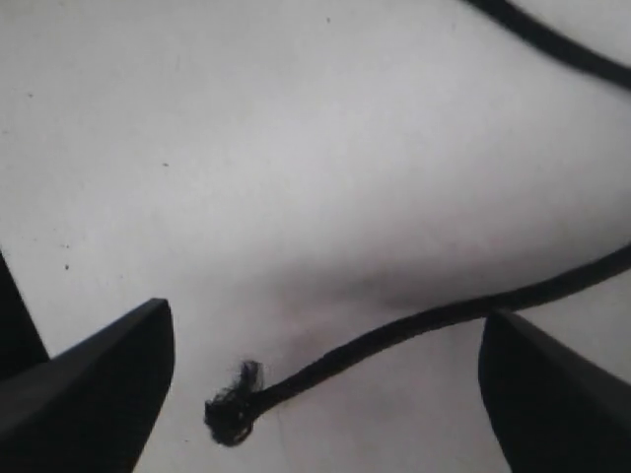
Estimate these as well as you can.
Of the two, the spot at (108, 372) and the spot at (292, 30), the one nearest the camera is the spot at (108, 372).
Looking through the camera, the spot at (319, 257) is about 174 millimeters away.
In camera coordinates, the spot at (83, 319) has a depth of 194 millimeters.
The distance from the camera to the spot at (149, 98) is 183 millimeters.
